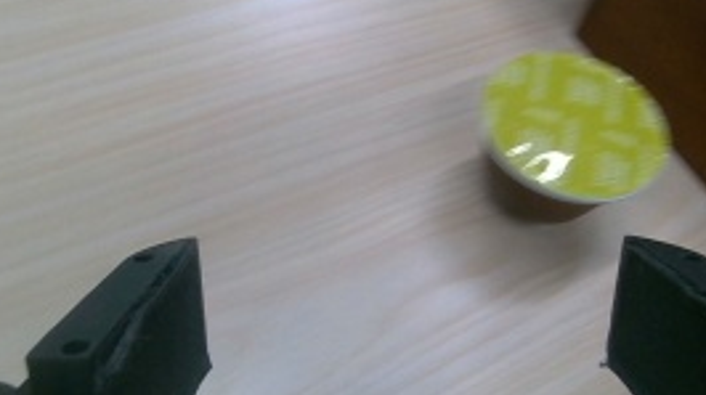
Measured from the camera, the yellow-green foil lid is 16.1 centimetres away.
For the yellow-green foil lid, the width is 5.2 centimetres.
